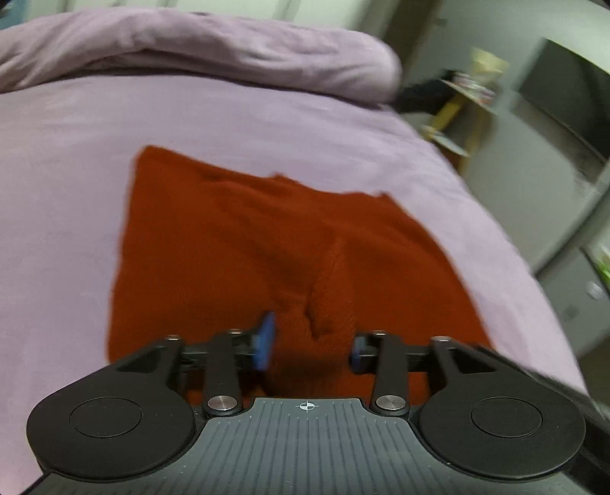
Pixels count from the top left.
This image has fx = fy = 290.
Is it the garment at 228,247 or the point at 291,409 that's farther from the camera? The garment at 228,247
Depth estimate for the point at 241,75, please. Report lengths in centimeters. Approx. 57.0 centimeters
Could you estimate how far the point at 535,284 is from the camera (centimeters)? Approx. 39.0 centimeters
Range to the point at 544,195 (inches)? Approx. 50.7 inches
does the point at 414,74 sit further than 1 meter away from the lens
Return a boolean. True
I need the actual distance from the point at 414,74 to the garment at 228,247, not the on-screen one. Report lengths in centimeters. Approx. 302.9 centimeters
